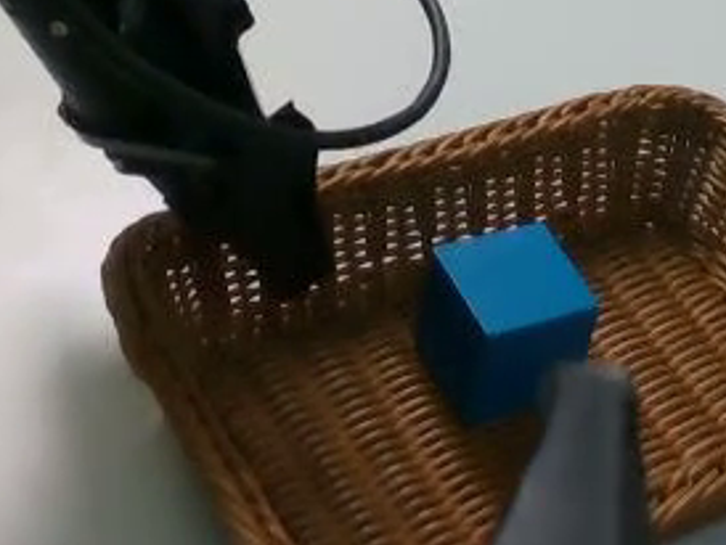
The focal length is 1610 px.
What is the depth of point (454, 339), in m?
0.616
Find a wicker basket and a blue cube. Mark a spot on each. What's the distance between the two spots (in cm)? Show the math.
Wicker basket: at (716, 160), depth ~ 72.4 cm
Blue cube: at (512, 316), depth ~ 59.8 cm
Difference in the image plane ~ 10.5 cm
Depth difference = 72.4 - 59.8 = 12.6 cm
Straight-line distance = sqrt(difference in the image plane**2 + depth difference**2) = sqrt(10.5**2 + 12.6**2) = 16.4 cm
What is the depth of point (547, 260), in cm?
62.7
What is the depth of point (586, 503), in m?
0.095
